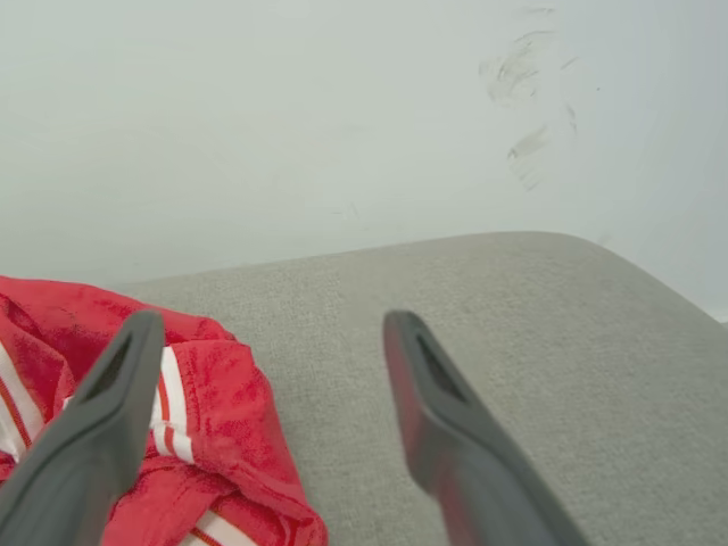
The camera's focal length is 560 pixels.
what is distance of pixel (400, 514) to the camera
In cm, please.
25.5 cm, roughly.
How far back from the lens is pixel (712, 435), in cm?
31.0 cm or so.
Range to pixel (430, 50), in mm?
610 mm.
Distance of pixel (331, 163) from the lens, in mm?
It's about 641 mm away.
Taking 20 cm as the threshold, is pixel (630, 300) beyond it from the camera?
Yes.
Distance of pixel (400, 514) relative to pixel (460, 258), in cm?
It's about 26.8 cm.
